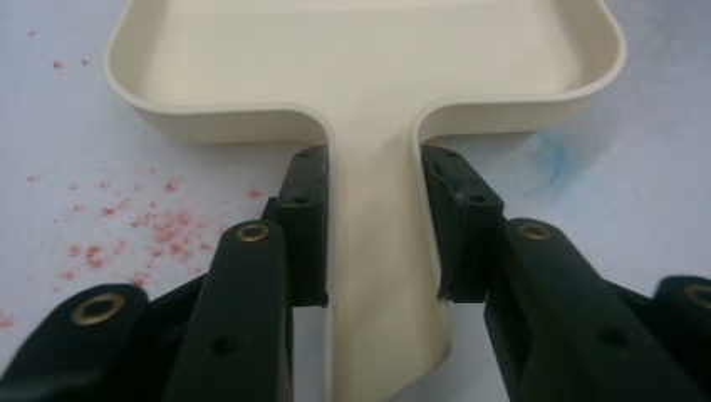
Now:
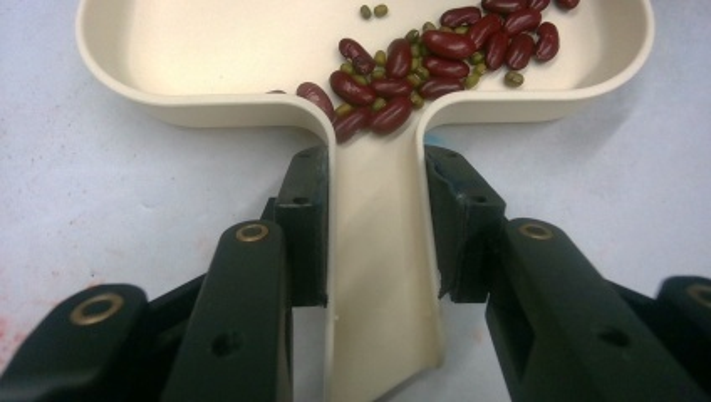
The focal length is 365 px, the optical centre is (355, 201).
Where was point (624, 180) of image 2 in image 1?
[679, 129]
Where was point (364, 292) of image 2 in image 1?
moved
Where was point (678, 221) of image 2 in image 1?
out of view
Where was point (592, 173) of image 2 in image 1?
[652, 123]
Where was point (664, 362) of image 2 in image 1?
on the gripper
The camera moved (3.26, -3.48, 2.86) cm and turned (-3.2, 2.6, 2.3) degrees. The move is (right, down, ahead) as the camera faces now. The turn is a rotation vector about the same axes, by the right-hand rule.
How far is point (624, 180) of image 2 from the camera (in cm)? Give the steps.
Match in image 1: (679, 129)
Lens distortion: small
Without the rotation = (679, 129) rotated by (3.2, -2.6, -2.3) degrees = (651, 98)
Shift in y = 98 - 180 = -82 px
Pixels from centre = 98 - 201 = -103 px
Depth = (focal length * move down - pixels from centre * move ahead) / shift = (365 * (-3.48) - (-103) * 2.86) / (-82) = (-1270.2 - (-294.58)) / (-82) = -975.62 / (-82) = 11.9 cm
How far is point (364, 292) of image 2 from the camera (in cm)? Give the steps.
Match in image 1: it moved, so can't triangulate
Depth by eye ~ 9.5 cm
